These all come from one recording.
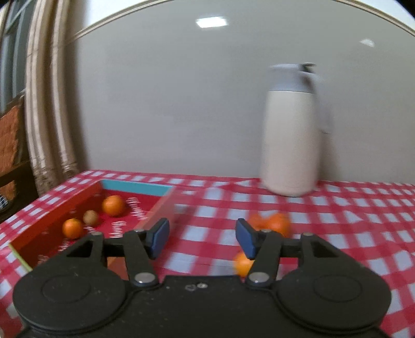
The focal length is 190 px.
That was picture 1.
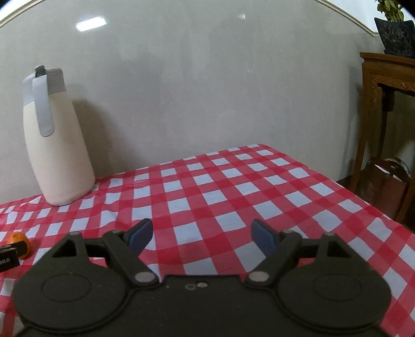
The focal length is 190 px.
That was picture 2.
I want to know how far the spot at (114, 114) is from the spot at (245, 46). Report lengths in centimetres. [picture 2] around 36.6 cm
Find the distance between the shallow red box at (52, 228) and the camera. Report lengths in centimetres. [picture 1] around 22.8 cm
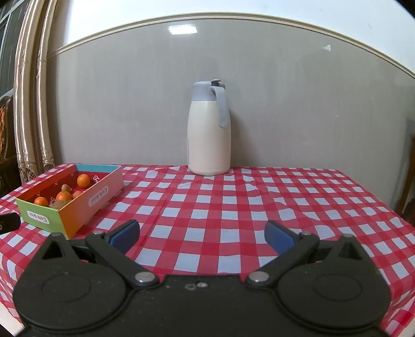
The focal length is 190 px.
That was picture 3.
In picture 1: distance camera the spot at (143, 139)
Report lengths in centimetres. around 55.9 cm
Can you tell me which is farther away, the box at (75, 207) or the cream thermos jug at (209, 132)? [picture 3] the cream thermos jug
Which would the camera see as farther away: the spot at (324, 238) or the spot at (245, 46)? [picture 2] the spot at (245, 46)
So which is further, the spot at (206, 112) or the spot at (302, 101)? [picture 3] the spot at (302, 101)
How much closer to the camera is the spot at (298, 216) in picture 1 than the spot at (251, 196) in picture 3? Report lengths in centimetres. 12.1 cm
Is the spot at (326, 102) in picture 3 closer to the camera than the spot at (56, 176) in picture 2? no
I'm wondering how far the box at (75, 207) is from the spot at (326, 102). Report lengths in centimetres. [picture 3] around 78.0 cm
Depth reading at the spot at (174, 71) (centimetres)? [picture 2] around 39.4 cm
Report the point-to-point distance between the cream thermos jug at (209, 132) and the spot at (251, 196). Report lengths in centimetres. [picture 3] around 20.0 cm
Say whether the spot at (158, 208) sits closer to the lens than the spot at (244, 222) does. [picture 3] no
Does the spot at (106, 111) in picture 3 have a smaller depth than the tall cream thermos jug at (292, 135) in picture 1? no
